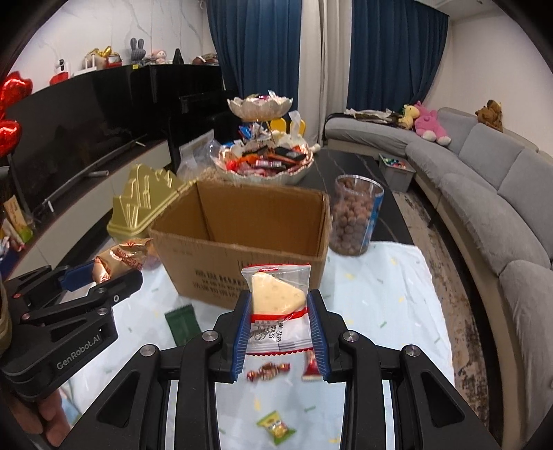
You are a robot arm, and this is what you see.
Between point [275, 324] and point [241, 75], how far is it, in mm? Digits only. 2809
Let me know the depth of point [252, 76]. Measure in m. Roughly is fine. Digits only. 1.98
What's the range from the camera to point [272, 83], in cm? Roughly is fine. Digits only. 201
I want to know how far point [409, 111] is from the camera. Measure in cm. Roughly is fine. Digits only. 177
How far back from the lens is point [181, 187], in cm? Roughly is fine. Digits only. 44
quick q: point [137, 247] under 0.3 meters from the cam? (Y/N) Y
